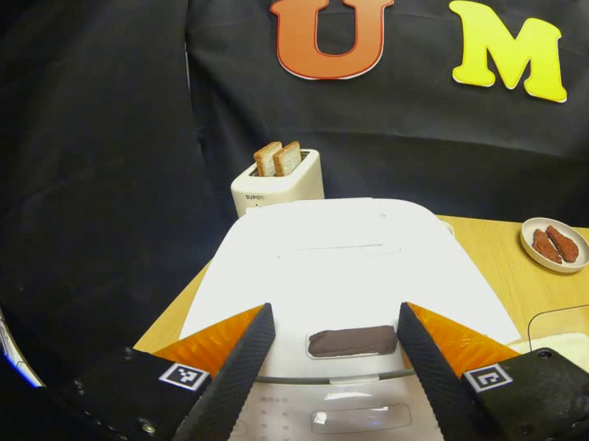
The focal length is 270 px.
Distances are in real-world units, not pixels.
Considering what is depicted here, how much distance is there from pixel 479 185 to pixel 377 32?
1.695ft

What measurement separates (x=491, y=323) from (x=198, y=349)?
17.9 cm

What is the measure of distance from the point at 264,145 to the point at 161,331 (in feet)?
1.835

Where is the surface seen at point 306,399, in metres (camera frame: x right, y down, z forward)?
(0.000, 0.115, 0.116)

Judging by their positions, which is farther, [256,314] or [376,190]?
[376,190]

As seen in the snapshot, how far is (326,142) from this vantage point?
0.630 meters

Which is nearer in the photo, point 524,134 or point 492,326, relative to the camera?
point 492,326

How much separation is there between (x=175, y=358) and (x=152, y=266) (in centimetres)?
74.1

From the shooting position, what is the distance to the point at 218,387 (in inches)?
2.96

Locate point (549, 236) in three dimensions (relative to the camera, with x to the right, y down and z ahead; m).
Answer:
(0.559, 0.055, 0.380)

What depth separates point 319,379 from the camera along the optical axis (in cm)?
12.5

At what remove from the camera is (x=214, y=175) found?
2.590ft

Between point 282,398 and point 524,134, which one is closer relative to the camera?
point 282,398

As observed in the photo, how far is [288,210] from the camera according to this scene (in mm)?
314

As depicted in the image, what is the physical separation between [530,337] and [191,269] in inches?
35.61

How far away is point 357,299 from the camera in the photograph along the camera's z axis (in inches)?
7.28

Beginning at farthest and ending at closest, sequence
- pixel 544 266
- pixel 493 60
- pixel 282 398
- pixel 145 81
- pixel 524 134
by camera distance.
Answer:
pixel 145 81
pixel 524 134
pixel 493 60
pixel 544 266
pixel 282 398

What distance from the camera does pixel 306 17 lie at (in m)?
0.462

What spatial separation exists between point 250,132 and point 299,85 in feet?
0.649

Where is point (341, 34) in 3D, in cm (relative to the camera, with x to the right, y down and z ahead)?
(8.4, -49.9, 46.7)

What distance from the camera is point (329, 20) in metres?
0.452

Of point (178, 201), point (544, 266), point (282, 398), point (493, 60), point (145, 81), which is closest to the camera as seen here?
point (282, 398)

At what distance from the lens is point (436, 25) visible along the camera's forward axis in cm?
37.7
